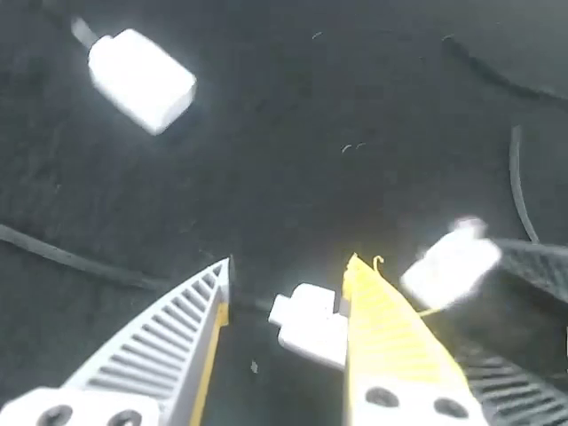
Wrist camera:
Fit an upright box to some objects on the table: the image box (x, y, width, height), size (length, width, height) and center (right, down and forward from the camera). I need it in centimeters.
- white plastic connector: [89, 29, 107, 106]; [6.0, 4.0, 2.0]; [-7.6, -7.2, 21.6] cm

